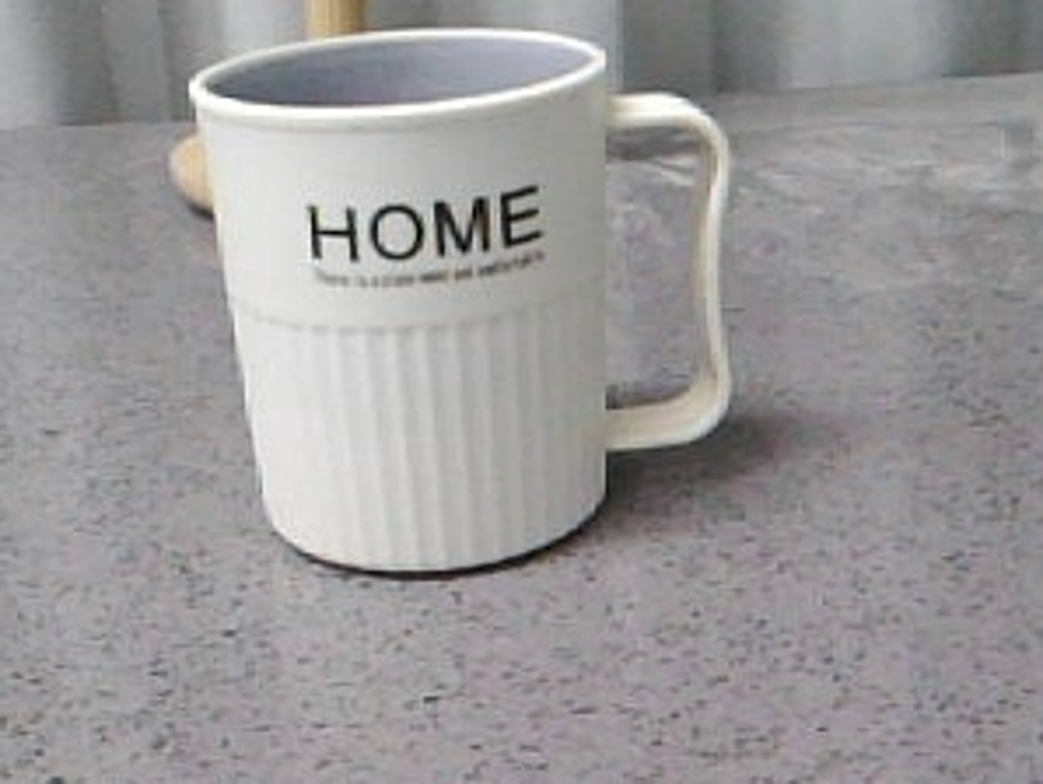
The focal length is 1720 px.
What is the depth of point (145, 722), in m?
0.308
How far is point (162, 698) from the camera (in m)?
0.315
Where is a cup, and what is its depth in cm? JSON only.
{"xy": [414, 218], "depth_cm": 31.6}
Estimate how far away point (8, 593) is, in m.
0.357
